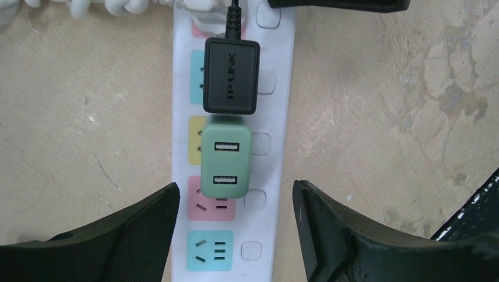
**Give the vector from the gripper fingertips to the black TP-LINK adapter plug in inches, in the camera frame with x forward, y right, z down.**
(-1.1, -0.1, -2.2)

**If the gripper's fingertips are the origin and the axes are the camera's (x forward, y right, z down), what are the green USB charger's coordinates in inches?**
(-0.7, -0.2, -0.7)

**vector from the fingertips to the white power strip, camera axes (x forward, y right, z down), in inches?**
(1.1, 0.9, -1.8)

